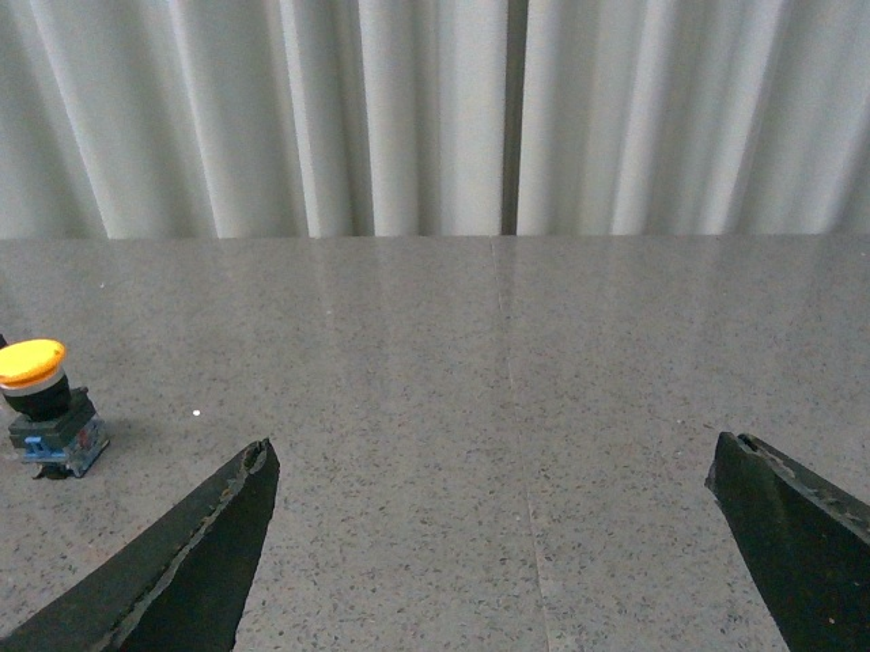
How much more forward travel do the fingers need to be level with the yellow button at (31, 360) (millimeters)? roughly 165 mm
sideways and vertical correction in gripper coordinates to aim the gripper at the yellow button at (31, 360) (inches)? 8.9 in left / 3.5 in down
